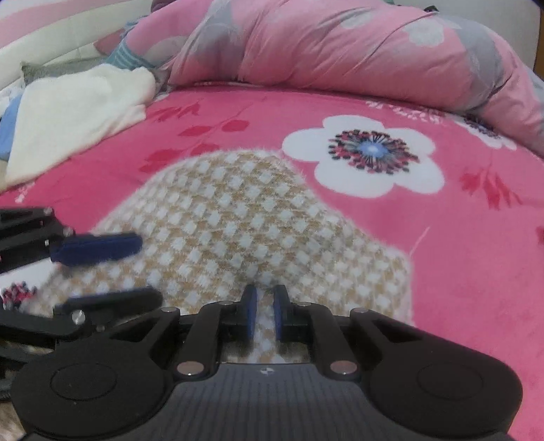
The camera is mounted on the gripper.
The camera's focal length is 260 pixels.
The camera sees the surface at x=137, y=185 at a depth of 31 cm.
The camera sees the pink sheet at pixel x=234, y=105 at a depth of 49 cm.
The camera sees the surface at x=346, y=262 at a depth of 13 cm.
